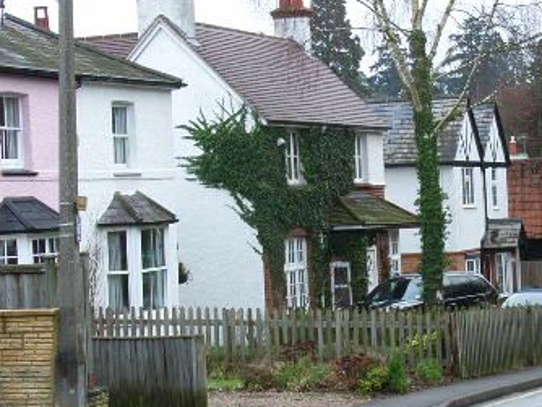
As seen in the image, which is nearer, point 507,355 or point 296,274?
point 507,355

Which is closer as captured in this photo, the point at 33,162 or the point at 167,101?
the point at 33,162

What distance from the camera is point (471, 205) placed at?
182ft

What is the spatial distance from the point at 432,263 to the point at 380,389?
839 centimetres

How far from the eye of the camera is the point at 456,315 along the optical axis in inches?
1081

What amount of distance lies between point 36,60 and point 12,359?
14.8m

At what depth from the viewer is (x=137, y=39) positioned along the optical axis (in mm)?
41346

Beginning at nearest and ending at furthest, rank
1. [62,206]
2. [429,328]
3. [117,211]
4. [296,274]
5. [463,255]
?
[62,206] → [429,328] → [117,211] → [296,274] → [463,255]

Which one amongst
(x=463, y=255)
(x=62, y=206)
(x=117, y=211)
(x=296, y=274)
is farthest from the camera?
(x=463, y=255)

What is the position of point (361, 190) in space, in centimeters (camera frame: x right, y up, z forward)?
(275, 40, 4446)

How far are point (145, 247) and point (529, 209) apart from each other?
103ft

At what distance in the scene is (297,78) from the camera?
1673 inches

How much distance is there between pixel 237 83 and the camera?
3968 centimetres

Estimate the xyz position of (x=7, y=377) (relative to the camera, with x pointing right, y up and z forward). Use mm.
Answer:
(-3005, -1979, 16543)

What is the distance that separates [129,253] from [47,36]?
18.2 ft

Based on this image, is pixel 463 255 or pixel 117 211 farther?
pixel 463 255

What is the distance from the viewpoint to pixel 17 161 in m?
29.9

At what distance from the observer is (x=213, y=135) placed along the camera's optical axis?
128 feet

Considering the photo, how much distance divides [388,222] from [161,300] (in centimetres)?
972

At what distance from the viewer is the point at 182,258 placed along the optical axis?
39.2m

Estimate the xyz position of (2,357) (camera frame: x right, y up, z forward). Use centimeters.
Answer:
(-307, -176, 1658)

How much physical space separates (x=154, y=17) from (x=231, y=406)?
19792 mm

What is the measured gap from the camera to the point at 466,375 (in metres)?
27.5
